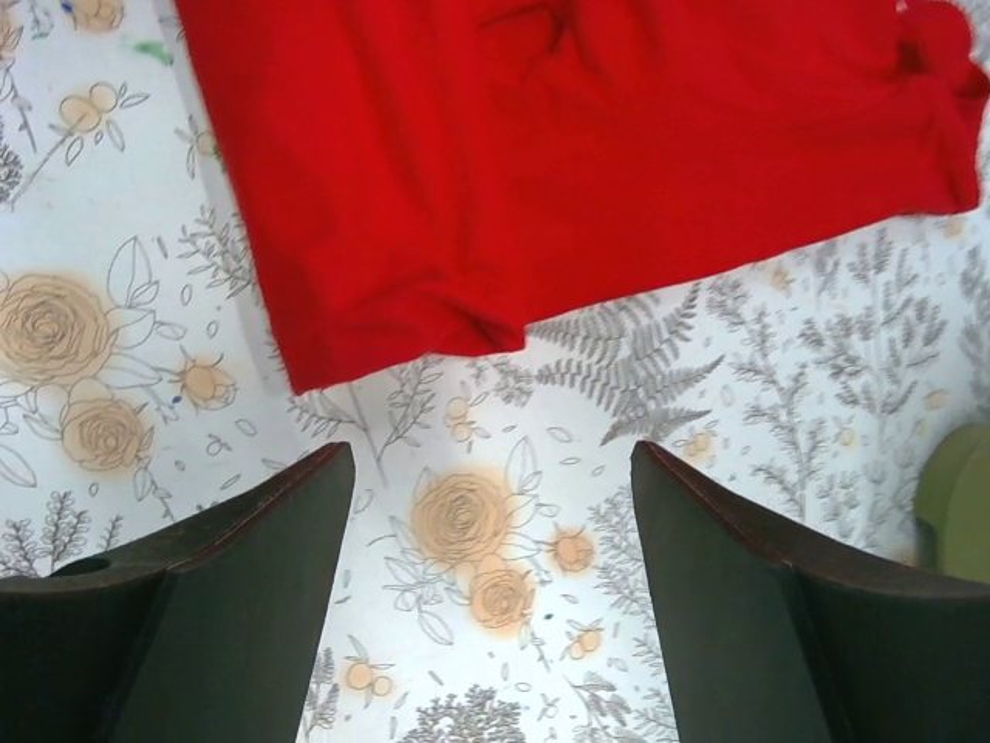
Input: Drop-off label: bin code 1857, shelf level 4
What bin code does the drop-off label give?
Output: 1857
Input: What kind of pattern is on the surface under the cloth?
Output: A floral and leaf print
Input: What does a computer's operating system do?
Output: It manages the computer's hardware and lets other programs run.
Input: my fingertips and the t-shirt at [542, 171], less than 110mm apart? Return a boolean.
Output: false
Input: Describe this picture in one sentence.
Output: A piece of red fabric lies on a white surface printed with flowers and leaves, with two dark gripper fingers reaching in from below and part of a green object at the right edge.
